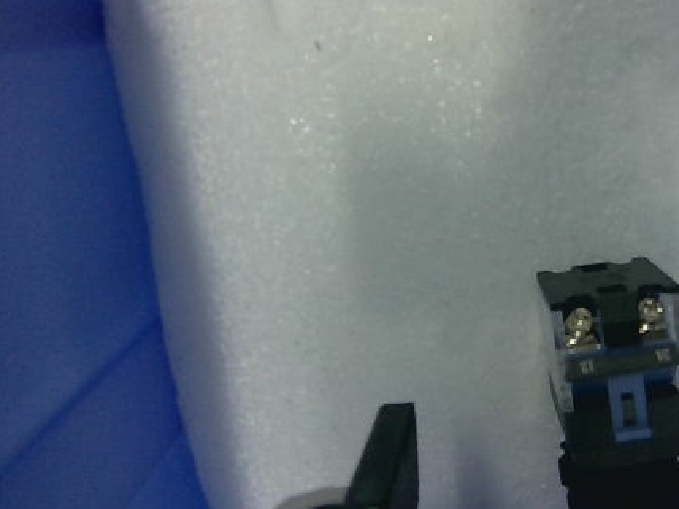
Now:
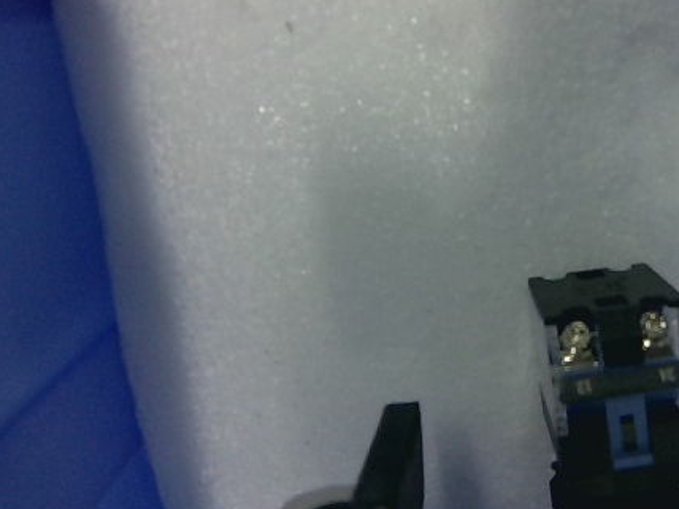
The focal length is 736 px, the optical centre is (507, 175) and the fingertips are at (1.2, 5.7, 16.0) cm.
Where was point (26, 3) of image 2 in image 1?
[80, 30]
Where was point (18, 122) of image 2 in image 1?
[76, 137]
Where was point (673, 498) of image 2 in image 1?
[671, 471]
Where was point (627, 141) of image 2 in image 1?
[626, 145]
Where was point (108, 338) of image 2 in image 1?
[152, 332]
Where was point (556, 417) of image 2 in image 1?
[562, 397]
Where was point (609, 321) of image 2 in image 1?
[610, 306]
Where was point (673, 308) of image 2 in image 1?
[668, 295]
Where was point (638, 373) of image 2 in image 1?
[637, 354]
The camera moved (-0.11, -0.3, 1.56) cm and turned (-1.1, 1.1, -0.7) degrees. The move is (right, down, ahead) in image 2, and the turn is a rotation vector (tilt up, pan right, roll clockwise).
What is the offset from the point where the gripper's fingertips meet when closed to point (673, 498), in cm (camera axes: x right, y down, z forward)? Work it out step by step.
In image 1: (671, 471)
Lens distortion: small
Corrected for the turn = (671, 471) rotated by (1.1, -1.1, 0.7) degrees = (652, 455)
Disparity in y = 455 - 498 = -43 px
Pixels from centre = 455 - 175 = 280 px
Depth = (focal length * move down - pixels from centre * move ahead) / disparity = (736 * (-0.3) - 280 * 1.56) / (-43) = (-220.8 - 436.8) / (-43) = -657.6 / (-43) = 15.3 cm
Right of the camera = (x - centre x) * depth / focal length = (673 - 507) * 15.3 / 736 = 3.5 cm
Down from the camera = (y - centre y) * depth / focal length = (498 - 175) * 15.3 / 736 = 6.7 cm
Offset = (right, down, depth) - fingertips = (3.5, 6.7, 15.3) - (1.2, 5.7, 16.0) = (2.3, 1.0, -0.7) cm
Would closing now pinch that exact spot? maybe
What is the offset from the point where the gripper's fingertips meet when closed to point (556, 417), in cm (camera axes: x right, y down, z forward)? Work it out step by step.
In image 1: (562, 397)
Lens distortion: small
Corrected for the turn = (562, 397) rotated by (1.1, -1.1, 0.7) degrees = (545, 382)
Disparity in y = 382 - 417 = -35 px
Pixels from centre = 382 - 175 = 207 px
Depth = (focal length * move down - pixels from centre * move ahead) / disparity = (736 * (-0.3) - 207 * 1.56) / (-35) = (-220.8 - 322.92) / (-35) = -543.72 / (-35) = 15.5 cm
Right of the camera = (x - centre x) * depth / focal length = (556 - 507) * 15.5 / 736 = 1.0 cm
Down from the camera = (y - centre y) * depth / focal length = (417 - 175) * 15.5 / 736 = 5.1 cm
Offset = (right, down, depth) - fingertips = (1.0, 5.1, 15.5) - (1.2, 5.7, 16.0) = (-0.2, -0.6, -0.5) cm
Would closing now pinch that exact spot? yes
